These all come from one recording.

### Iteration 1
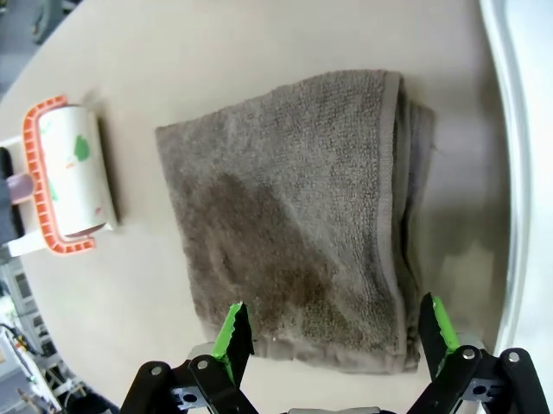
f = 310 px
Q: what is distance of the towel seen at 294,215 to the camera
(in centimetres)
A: Estimated at 15.8 centimetres.
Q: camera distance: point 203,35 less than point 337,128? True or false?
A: false
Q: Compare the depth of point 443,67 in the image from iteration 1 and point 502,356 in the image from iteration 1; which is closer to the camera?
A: Point 502,356 in the image from iteration 1 is the nearer one.

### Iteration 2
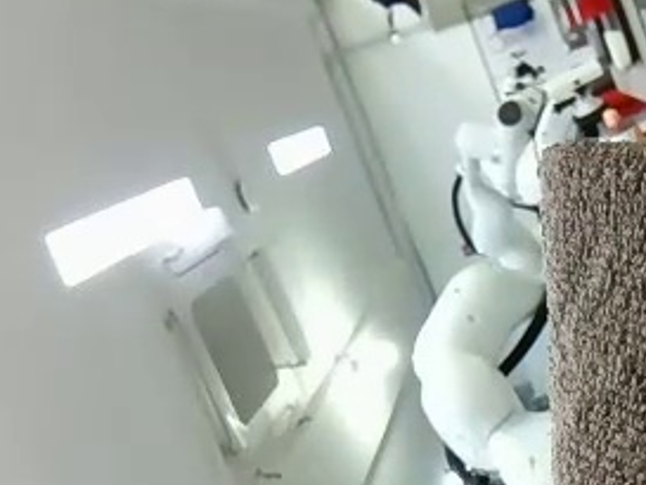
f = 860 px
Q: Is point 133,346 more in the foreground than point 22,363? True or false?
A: false

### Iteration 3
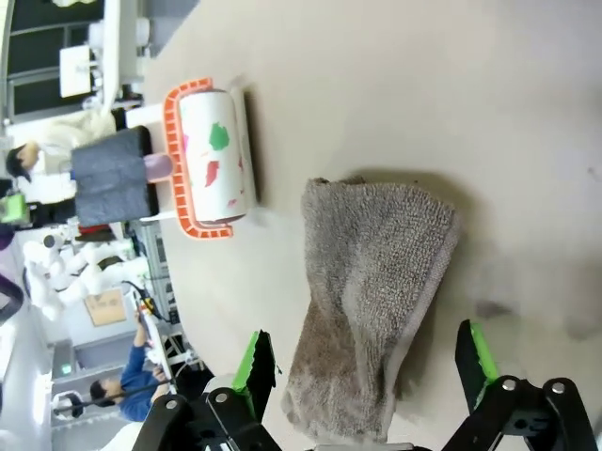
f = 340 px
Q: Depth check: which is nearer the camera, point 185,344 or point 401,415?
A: Point 401,415 is closest.
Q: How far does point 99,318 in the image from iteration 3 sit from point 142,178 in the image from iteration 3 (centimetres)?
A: 289.7 centimetres
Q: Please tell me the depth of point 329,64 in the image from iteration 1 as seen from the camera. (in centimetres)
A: I'd estimate 14.6 centimetres.
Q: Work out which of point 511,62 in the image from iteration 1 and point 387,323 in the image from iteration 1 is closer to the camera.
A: Point 511,62 in the image from iteration 1 sits closer.
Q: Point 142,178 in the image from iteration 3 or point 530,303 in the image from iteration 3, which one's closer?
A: Point 530,303 in the image from iteration 3.
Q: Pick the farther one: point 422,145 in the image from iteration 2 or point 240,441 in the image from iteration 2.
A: My answer is point 422,145 in the image from iteration 2.
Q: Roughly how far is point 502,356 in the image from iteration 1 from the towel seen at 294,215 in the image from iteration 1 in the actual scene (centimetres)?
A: I get 11.4 centimetres.
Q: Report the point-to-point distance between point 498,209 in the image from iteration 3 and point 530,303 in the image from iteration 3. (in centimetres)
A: ~4.4 centimetres
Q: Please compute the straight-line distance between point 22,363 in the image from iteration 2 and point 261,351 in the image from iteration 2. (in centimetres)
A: Roughly 143.7 centimetres in a straight line.
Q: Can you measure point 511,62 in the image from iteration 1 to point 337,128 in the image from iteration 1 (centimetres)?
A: That's roughly 8.4 centimetres.
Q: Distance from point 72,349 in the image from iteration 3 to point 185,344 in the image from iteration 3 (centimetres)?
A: Around 399.2 centimetres, point to point.
